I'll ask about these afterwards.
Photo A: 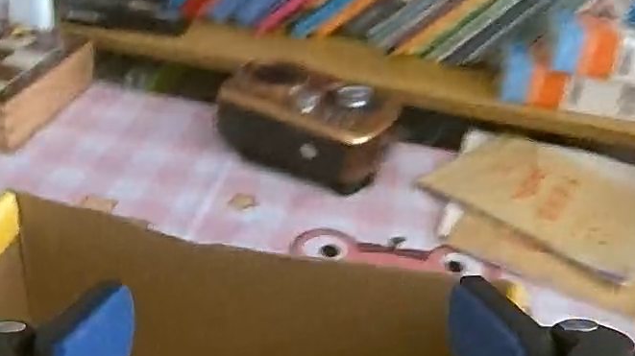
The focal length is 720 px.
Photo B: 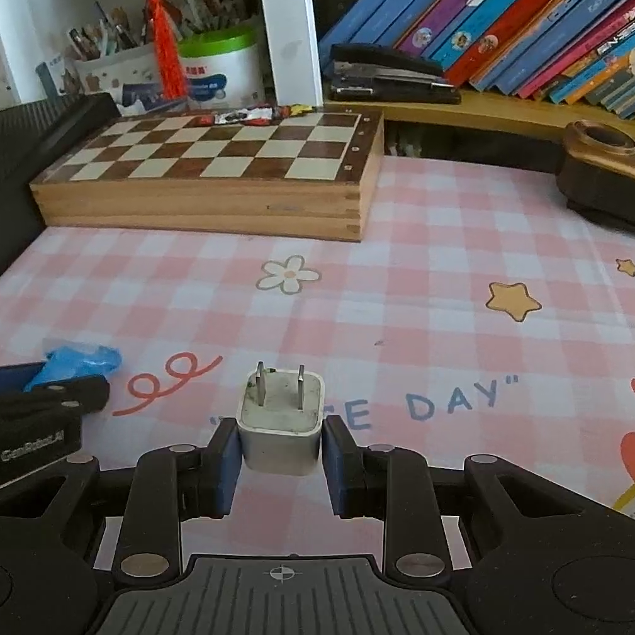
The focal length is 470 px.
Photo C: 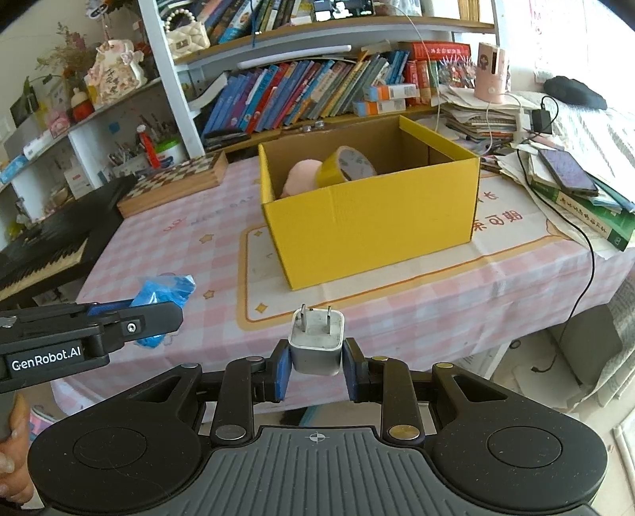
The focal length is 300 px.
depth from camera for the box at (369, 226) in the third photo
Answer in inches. Approx. 11.9 inches
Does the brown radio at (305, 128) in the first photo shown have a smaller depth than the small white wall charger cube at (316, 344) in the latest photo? Nope
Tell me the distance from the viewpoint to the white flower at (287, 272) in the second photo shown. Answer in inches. Approx. 11.8 inches
